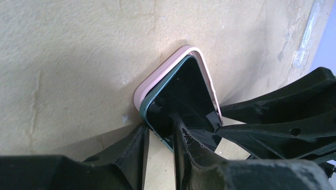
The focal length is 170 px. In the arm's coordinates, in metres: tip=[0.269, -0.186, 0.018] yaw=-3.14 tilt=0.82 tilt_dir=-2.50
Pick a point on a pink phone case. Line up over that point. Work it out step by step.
Pink phone case: at (158, 77)
Going straight down, the gripper lands at: (161, 125)
Gap right in the picture ≈ 0.000 m
Gap up in the picture ≈ 0.042 m
Picture right, in the arm's axes = (cos(yaw), sin(yaw)) = (cos(-3.14), sin(-3.14)) = (-1.000, -0.002)
Picture up, in the arm's axes = (-sin(yaw), cos(yaw)) = (0.002, -1.000)
Move = gap right × picture right + gap up × picture up = 0.000 × (-1.000, -0.002) + 0.042 × (0.002, -1.000) = (0.000, -0.042) m
Goal = tip + move = (0.269, -0.186) + (0.000, -0.042) = (0.269, -0.228) m
Distance to move = √(0.000² + (-0.042)²) = 0.042 m
Lined up already (within 0.02 m)? 0.042 ≥ 0.02, so no
